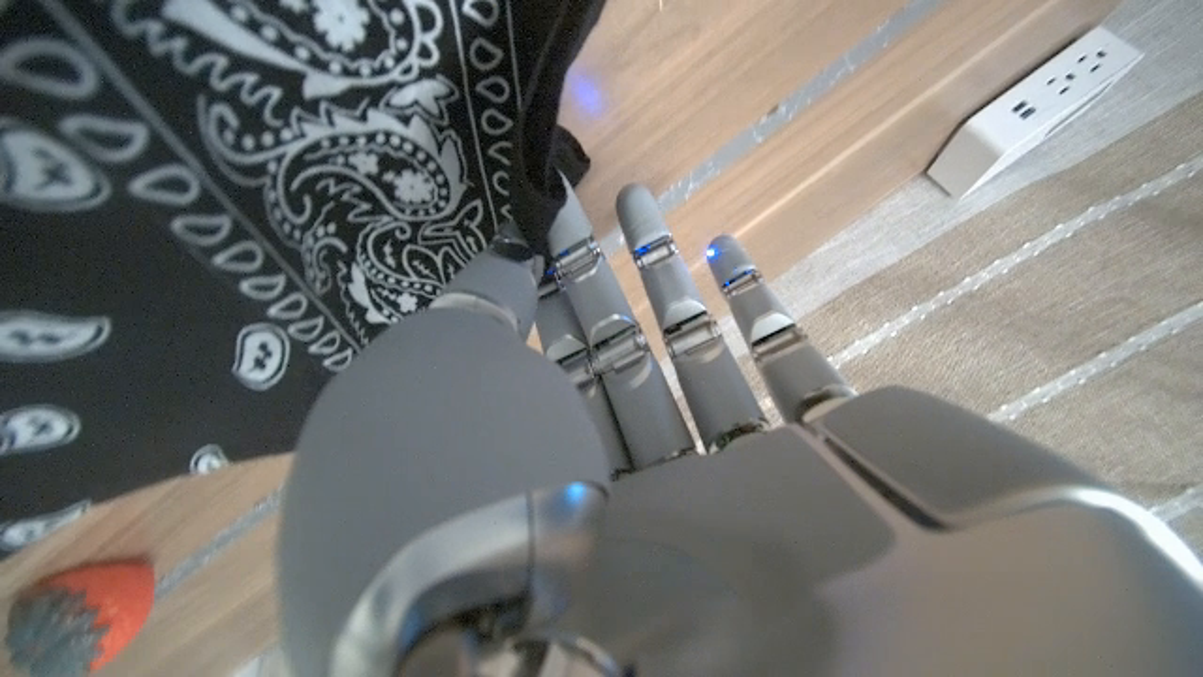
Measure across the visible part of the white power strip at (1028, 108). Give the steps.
Real size ≈ 5.0 cm
Edge pixels: (1013, 87), (1048, 134)
Size in the image = √((1048 − 1013)² + (134 − 87)²) = 59 px
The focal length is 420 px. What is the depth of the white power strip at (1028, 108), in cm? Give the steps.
Distance = focal length × real size ÷ size in the image = 420 × 5.0 ÷ 59 = 35.6 cm
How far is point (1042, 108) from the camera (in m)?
0.37
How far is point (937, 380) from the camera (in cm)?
39.5
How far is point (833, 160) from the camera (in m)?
0.30
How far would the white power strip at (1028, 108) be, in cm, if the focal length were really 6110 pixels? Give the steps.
Distance = focal length × real size ÷ size in the image = 6110 × 5.0 ÷ 59 = 517.8 cm
